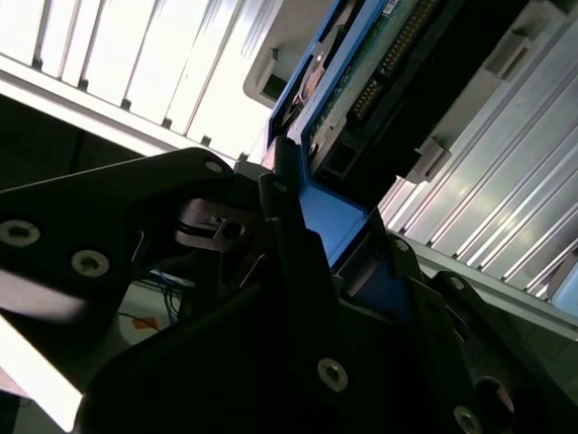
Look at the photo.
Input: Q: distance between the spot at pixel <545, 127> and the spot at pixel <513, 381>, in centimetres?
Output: 38.3 cm.
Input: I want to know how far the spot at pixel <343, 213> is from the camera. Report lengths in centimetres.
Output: 13.9 cm.
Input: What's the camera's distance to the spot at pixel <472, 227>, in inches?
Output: 17.9 in.
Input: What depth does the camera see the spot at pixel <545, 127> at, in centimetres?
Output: 39.4 cm.
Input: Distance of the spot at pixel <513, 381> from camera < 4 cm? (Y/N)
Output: N.
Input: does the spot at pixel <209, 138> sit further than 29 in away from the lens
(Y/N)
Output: N.
